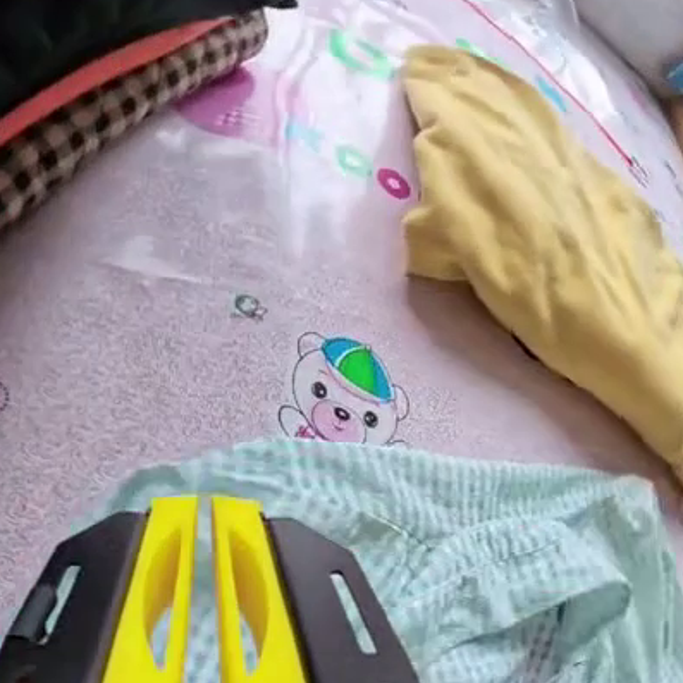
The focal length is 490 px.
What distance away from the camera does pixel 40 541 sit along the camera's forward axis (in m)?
0.266

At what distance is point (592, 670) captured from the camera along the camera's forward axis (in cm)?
50.4

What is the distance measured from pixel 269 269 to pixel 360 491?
214 millimetres

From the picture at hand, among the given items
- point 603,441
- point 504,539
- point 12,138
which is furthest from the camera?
point 603,441

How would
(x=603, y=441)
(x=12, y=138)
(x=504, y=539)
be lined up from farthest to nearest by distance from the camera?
(x=603, y=441) > (x=504, y=539) > (x=12, y=138)

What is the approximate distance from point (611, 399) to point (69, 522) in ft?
2.142

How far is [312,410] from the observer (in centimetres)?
42.2

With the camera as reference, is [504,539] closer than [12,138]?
No

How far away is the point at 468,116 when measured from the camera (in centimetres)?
59.5

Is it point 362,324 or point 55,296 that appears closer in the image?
point 55,296

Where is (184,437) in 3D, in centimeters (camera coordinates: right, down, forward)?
(-11.9, 7.1, 35.4)

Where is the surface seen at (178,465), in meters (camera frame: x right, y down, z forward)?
(-0.121, 0.090, 0.342)

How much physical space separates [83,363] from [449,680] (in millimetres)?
433

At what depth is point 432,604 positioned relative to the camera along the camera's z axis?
0.398 metres

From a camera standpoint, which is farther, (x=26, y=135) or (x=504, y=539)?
(x=504, y=539)

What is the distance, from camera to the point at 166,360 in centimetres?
37.1

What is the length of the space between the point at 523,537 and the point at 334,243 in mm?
353

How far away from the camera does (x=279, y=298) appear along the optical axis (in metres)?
0.450

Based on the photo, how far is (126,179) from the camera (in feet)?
1.382

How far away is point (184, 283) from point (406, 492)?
0.264 metres

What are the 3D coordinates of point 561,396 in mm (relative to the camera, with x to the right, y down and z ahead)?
(290, 53, 629)

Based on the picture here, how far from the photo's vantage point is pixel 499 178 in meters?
0.547

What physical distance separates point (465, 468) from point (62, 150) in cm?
45.1
